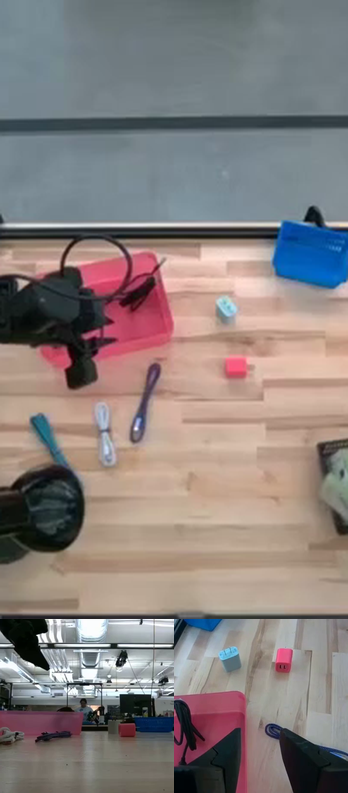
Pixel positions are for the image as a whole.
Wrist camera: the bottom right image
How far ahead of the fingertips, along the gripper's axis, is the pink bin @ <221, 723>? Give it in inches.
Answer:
7.4 in.
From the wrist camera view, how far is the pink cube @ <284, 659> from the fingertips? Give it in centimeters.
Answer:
25.0 cm.
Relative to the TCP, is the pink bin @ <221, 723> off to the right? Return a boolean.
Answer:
False
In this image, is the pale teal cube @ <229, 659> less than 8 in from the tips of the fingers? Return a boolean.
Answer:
False
